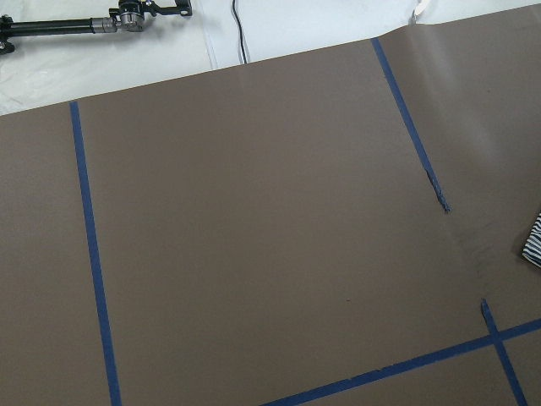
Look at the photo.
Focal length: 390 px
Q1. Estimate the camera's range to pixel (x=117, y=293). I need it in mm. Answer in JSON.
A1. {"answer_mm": 425}

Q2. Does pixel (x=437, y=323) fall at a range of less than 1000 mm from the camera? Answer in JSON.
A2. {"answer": true}

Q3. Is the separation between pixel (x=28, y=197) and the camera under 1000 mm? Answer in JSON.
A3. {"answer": true}

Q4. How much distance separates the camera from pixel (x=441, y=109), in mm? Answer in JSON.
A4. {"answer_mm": 503}

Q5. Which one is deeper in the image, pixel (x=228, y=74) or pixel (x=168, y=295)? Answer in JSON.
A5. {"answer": "pixel (x=228, y=74)"}

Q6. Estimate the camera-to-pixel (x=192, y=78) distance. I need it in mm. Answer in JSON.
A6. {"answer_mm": 505}

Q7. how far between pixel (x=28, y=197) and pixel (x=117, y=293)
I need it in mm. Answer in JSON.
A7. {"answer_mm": 157}

